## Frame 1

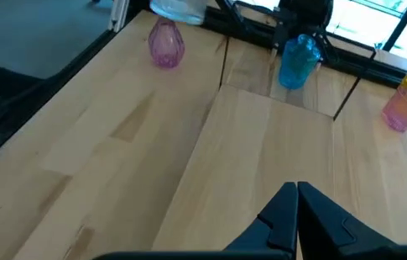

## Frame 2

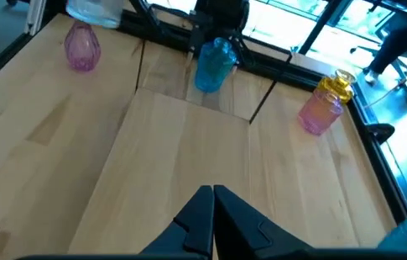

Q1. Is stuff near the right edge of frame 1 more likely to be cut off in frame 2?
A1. no

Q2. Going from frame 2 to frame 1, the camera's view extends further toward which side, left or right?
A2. left

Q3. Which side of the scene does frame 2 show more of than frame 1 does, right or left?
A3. right

